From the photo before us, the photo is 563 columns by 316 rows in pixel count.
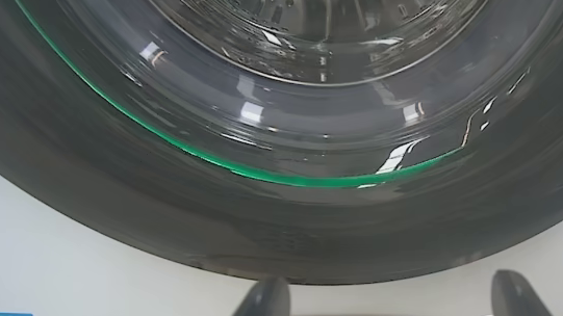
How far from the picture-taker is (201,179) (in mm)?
336

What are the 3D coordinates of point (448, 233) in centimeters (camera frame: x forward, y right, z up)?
(32.8, 11.0, -5.0)

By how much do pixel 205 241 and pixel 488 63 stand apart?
0.216 metres

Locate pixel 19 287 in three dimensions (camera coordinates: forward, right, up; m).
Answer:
(0.437, -0.194, -0.100)

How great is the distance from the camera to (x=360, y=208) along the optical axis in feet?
1.087

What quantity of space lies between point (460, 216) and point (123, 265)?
25.3cm

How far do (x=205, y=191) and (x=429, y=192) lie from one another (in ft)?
0.458

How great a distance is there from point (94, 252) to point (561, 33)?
35.1 cm

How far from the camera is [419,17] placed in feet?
1.096

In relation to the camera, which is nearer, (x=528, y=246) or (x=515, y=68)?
(x=515, y=68)

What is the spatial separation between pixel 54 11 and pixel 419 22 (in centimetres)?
20.8

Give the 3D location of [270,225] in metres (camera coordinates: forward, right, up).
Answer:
(0.344, -0.006, -0.044)

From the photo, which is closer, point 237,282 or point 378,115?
point 378,115

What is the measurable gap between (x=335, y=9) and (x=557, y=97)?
0.499ft

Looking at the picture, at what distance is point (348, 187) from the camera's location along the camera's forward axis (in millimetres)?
330

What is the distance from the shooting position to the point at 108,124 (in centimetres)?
32.7

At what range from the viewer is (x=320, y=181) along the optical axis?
0.332 meters

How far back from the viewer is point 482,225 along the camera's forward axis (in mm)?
320

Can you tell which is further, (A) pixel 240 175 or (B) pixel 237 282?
(B) pixel 237 282

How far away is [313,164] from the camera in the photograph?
337mm

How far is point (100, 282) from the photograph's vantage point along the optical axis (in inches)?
16.90
